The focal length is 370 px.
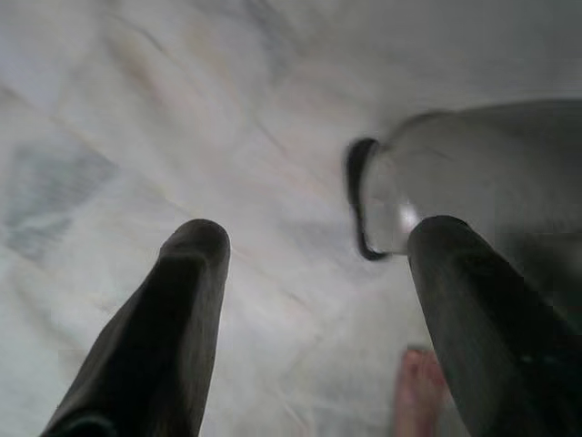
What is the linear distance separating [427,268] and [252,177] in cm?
51.0

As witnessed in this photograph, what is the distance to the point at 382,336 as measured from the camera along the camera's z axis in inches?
24.05

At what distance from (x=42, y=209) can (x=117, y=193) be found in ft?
0.454

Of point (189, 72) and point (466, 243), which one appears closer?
point (466, 243)

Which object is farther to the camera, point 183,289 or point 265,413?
point 265,413

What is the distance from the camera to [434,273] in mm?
86

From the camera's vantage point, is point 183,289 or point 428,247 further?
point 428,247

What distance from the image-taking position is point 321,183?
579 mm

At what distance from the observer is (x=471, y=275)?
2.79 inches

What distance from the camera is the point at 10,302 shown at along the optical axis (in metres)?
0.651

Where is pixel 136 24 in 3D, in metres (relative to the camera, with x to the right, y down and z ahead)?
(-0.241, -0.297, 0.559)

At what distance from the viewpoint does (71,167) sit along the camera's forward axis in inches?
23.64

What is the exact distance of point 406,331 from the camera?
607 millimetres

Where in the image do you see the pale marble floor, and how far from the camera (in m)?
(136, 108), 0.578 m

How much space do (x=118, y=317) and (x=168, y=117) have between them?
22.32 inches

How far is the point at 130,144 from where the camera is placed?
0.588 m

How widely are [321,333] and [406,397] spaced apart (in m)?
0.174

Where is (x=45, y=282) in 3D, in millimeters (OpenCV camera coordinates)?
(-433, 112, 638)
